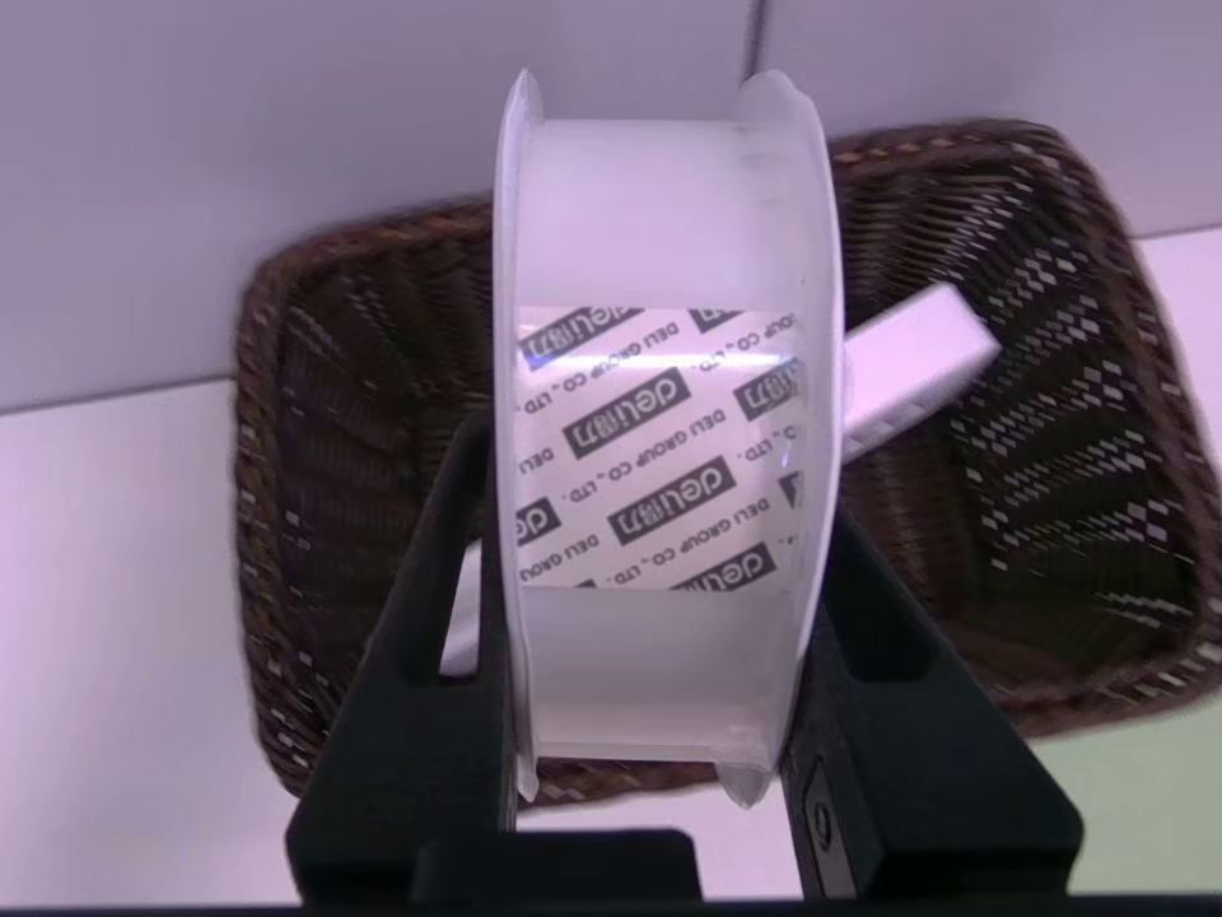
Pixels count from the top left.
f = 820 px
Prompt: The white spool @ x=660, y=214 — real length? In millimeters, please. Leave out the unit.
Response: 77

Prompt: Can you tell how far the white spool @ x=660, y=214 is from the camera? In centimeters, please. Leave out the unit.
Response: 9.0

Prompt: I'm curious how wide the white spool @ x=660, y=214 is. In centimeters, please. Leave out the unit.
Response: 3.4

